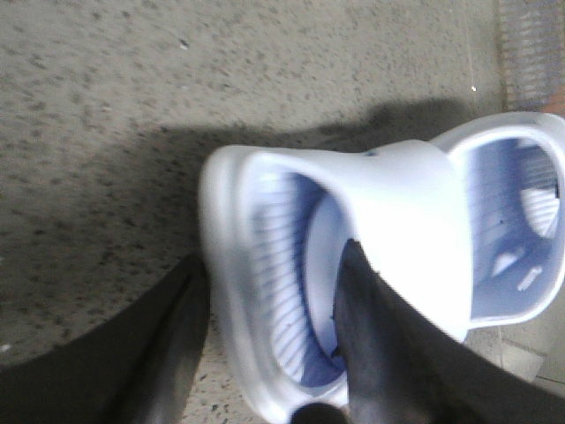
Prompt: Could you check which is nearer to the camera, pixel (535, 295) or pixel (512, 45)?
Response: pixel (535, 295)

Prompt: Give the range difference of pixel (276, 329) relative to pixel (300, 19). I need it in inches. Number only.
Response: -2.5

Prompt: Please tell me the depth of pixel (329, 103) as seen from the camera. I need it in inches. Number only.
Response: 8.9

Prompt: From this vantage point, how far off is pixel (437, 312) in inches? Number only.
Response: 6.6

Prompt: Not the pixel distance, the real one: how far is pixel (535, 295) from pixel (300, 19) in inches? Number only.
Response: 7.7

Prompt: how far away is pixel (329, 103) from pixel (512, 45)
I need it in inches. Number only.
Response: 12.1

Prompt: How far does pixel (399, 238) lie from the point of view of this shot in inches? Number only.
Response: 6.1

